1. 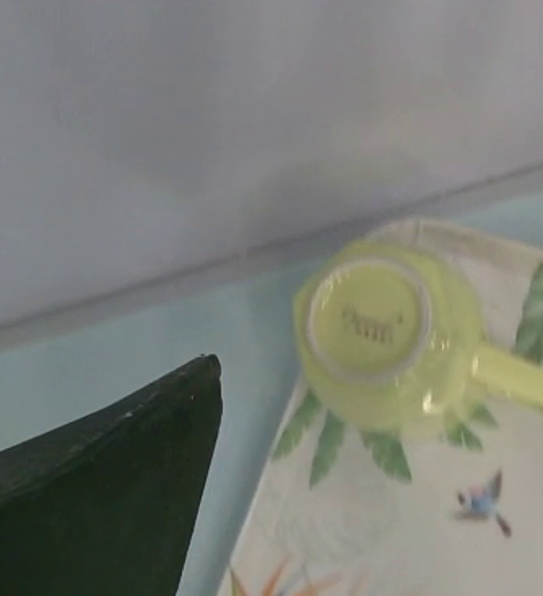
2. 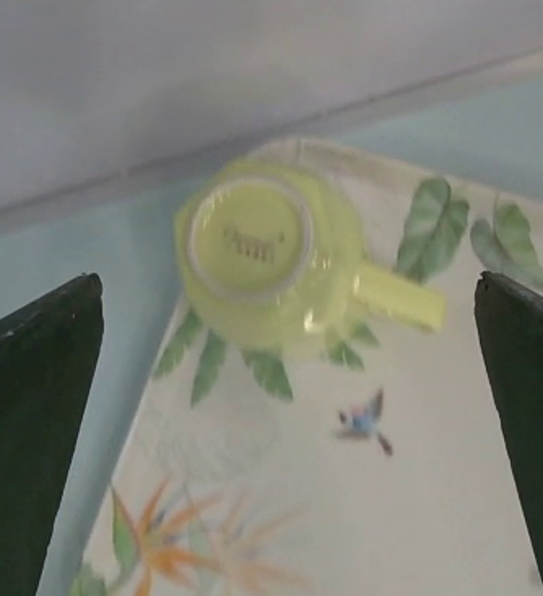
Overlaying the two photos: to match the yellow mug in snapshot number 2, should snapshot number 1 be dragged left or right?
left

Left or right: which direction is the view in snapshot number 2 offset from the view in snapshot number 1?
right

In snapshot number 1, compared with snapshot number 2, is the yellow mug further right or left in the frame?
right

